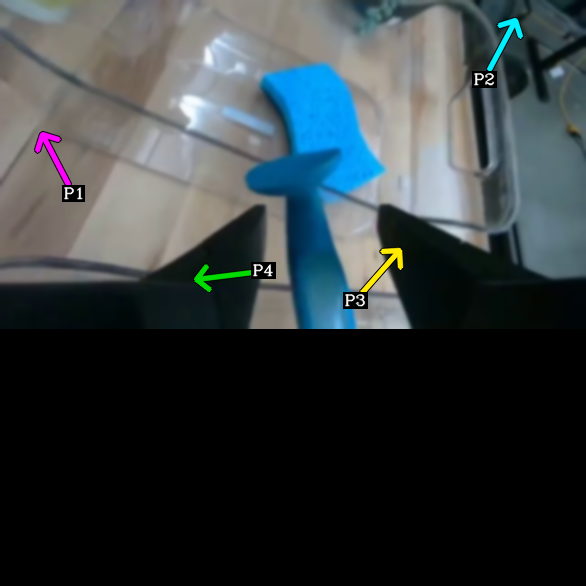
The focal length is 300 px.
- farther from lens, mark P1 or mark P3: mark P1
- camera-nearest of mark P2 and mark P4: mark P4
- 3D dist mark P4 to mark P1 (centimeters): 16.9
